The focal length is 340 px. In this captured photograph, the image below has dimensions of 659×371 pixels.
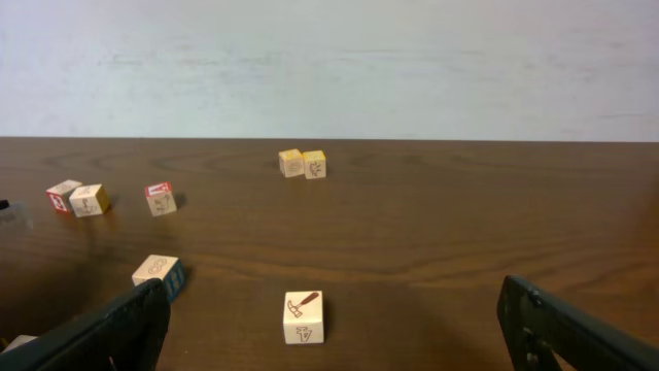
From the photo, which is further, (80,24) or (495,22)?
(80,24)

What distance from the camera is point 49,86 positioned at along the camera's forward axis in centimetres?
60.1

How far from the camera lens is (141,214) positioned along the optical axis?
42.0 centimetres

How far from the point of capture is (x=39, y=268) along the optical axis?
34.3 cm

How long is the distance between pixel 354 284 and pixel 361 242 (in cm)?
6.1

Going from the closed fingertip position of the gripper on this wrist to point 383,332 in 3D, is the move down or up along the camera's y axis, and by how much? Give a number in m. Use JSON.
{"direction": "down", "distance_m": 0.086}

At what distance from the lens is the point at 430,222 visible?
0.391 m

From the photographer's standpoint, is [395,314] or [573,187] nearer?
[395,314]

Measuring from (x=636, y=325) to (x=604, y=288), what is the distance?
38 millimetres

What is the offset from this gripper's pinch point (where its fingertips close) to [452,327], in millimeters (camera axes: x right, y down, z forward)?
(103, 82, 177)

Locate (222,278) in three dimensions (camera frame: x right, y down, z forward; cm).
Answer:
(-10.1, 9.2, 32.5)

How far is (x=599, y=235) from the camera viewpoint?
36.0 centimetres

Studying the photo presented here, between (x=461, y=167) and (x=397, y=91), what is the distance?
0.163 meters

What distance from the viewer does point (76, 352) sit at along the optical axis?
0.213ft

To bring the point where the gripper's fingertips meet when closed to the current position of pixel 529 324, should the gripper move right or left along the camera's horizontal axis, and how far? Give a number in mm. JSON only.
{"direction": "right", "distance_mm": 48}

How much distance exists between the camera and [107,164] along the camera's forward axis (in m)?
0.543

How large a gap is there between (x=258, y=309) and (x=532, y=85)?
530 millimetres

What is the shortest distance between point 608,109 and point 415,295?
1.643 ft

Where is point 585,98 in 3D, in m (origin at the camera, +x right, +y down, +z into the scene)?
(0.418, -0.138, 0.534)

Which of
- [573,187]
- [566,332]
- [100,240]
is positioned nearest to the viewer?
[566,332]

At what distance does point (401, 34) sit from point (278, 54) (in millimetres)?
195

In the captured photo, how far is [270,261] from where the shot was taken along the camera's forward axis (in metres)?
0.344

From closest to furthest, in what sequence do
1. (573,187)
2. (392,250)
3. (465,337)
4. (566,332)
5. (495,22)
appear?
(566,332) → (465,337) → (392,250) → (573,187) → (495,22)

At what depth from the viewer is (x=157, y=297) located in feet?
0.302

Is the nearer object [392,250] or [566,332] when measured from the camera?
[566,332]

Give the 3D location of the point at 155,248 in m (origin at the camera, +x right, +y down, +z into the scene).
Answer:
(-0.187, 0.071, 0.364)

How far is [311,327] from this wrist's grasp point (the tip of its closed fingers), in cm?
17.1
